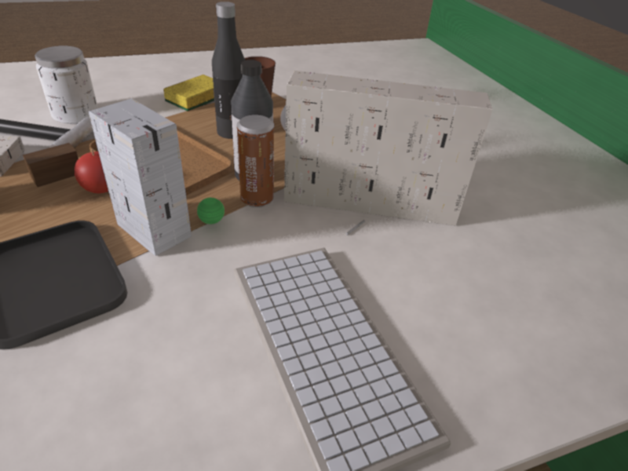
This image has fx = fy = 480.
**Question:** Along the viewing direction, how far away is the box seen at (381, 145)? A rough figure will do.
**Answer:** 67 cm.

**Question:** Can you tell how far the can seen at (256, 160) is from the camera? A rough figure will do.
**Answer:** 69 cm.

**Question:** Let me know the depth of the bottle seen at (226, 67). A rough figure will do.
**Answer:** 82 cm.

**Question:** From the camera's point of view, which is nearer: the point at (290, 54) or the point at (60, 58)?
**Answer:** The point at (60, 58).

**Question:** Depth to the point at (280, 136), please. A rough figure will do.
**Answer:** 93 cm.

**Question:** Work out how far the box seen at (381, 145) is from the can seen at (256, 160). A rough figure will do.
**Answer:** 18 cm.

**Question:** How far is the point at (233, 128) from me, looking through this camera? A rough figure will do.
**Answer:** 75 cm.

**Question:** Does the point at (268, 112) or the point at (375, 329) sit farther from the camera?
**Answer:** The point at (268, 112).

